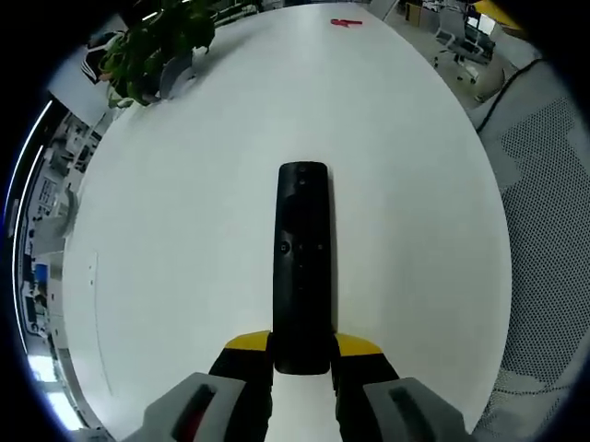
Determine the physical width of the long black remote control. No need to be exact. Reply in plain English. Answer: Just about 0.04 metres.
